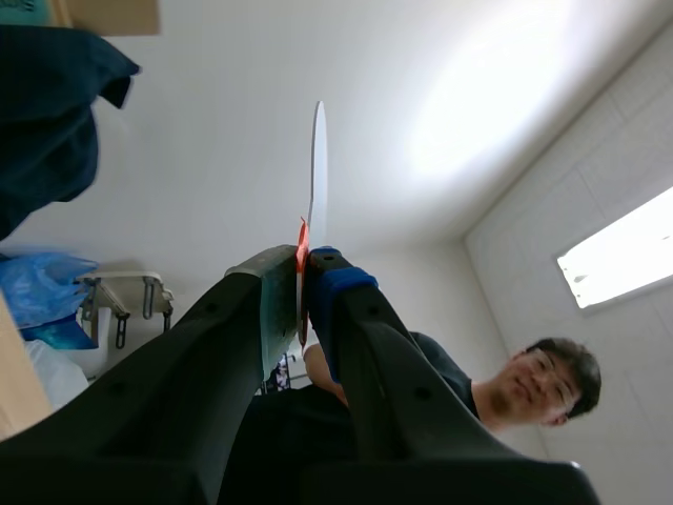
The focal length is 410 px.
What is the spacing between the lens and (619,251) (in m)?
1.556

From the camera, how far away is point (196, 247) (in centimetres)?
192.1

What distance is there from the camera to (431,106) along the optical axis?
56.09 inches

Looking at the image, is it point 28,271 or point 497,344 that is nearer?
point 28,271

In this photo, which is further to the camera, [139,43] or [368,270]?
[368,270]

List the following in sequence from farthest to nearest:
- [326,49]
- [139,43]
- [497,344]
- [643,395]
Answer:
[497,344] > [643,395] > [326,49] > [139,43]

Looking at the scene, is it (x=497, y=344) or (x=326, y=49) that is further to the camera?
(x=497, y=344)

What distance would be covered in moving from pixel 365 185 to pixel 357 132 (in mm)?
363

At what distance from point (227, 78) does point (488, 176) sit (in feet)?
4.294

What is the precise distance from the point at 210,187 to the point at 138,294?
84.8 centimetres

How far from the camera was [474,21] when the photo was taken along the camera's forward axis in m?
1.149

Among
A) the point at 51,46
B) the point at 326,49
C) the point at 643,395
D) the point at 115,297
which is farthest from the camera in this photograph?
the point at 115,297

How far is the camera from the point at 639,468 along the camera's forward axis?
64.11 inches

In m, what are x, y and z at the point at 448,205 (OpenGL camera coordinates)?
(0.547, 0.230, -2.140)

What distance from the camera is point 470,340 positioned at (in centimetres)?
237.3

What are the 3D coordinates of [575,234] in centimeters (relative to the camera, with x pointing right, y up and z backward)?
(100.0, 6.8, -175.5)

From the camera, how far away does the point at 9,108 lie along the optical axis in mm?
411

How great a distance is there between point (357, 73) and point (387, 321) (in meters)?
1.256

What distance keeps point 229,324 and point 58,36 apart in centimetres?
48.1

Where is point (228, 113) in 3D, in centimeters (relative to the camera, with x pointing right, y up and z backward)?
(-34.7, 41.5, -124.3)

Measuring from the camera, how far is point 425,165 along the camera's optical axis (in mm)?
1755

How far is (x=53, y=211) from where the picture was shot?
4.723 ft

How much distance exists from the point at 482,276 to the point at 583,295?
29.09 inches
